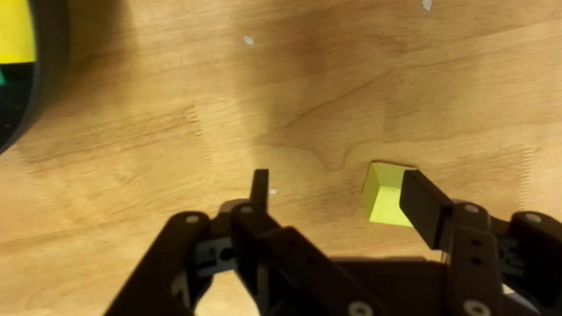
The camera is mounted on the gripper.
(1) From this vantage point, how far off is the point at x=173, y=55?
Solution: 19.9 cm
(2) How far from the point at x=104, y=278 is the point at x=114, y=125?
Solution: 14.7 cm
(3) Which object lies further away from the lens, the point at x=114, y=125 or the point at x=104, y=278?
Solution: The point at x=104, y=278
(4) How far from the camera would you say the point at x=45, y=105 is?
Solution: 16.1 cm
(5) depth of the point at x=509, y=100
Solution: 21.2 cm
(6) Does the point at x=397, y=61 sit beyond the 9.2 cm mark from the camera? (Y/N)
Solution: Y
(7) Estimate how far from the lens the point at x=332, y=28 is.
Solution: 19.2 cm
